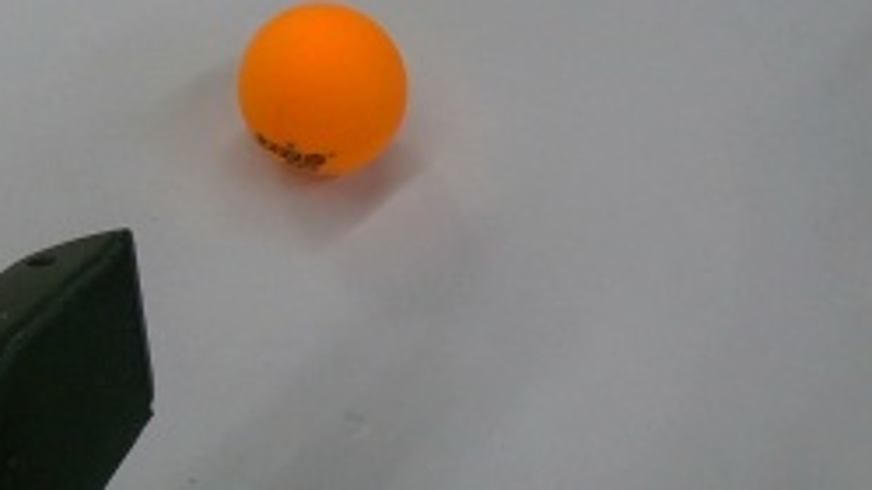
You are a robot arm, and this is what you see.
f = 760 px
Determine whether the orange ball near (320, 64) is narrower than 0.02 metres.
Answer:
no
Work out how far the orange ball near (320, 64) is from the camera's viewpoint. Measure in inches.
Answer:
6.6 inches
